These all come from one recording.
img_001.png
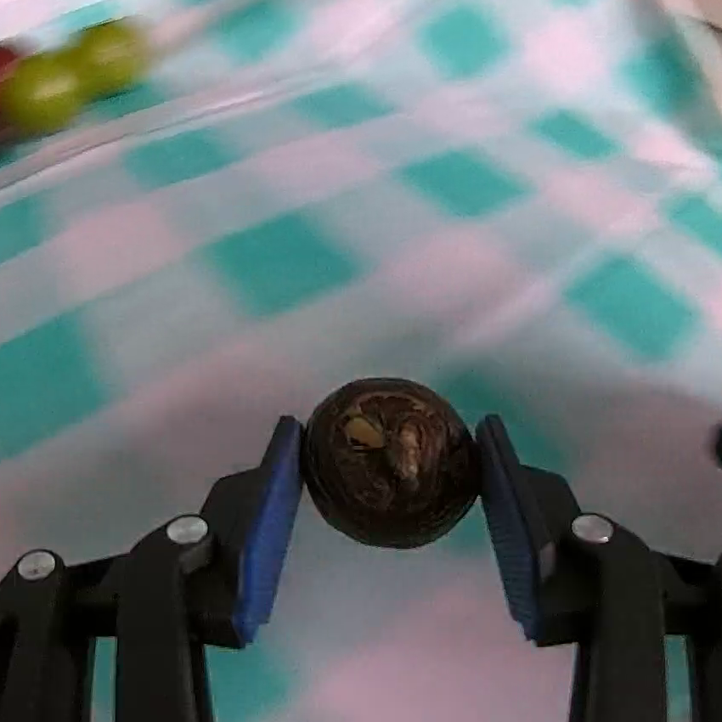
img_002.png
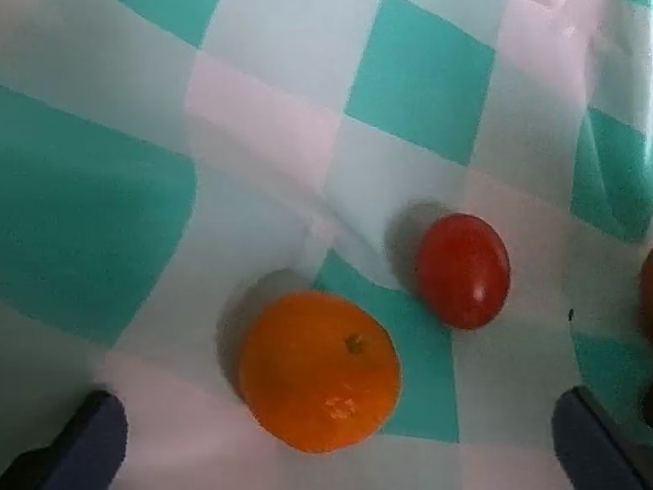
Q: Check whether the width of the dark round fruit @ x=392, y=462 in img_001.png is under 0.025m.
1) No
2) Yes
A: 1
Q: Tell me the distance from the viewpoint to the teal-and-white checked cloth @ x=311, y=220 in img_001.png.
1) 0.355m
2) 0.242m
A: 2
